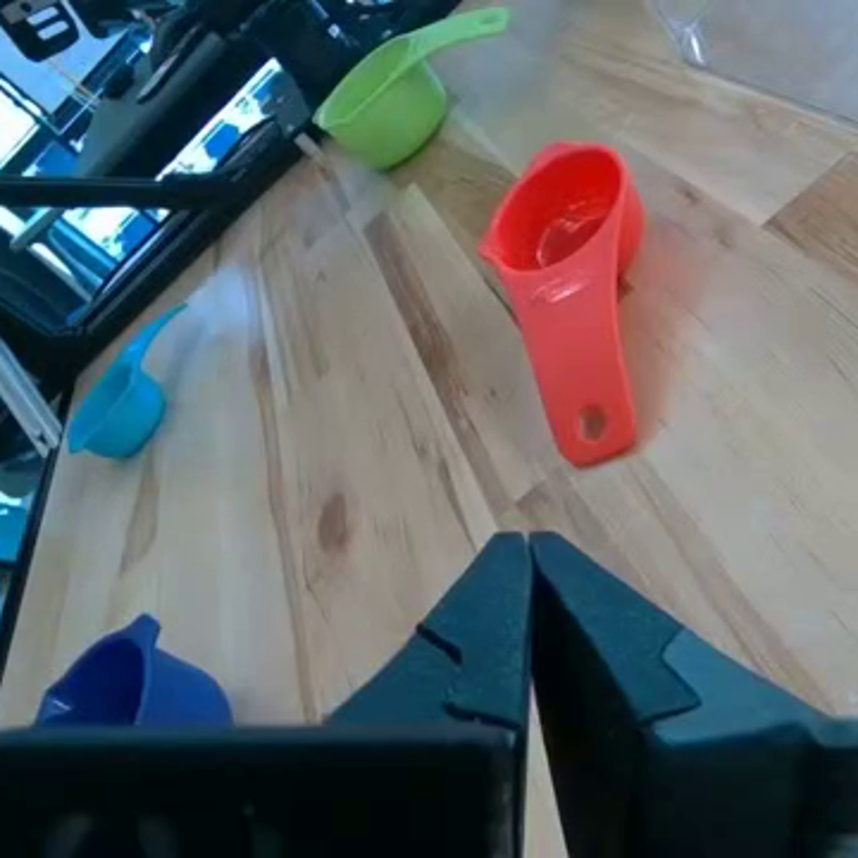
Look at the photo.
Tell the distance of the fingers tips to the small red plastic scoop @ (558, 277). A rough figure will do. Reply in plain English.
Straight-line range from the fingertips to the small red plastic scoop @ (558, 277): 18 centimetres.
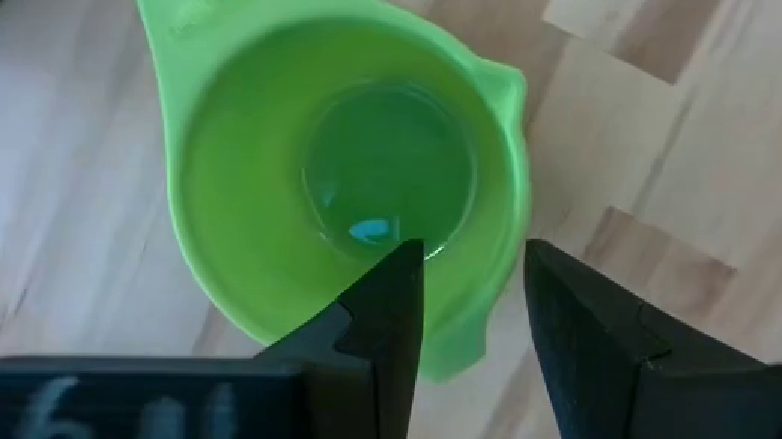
Tell the distance of the fingers tips to the light green plastic measuring cup @ (348, 151). A rough figure will do. Reply in plain English.
Straight-line range from the fingertips to the light green plastic measuring cup @ (348, 151): 6 centimetres.
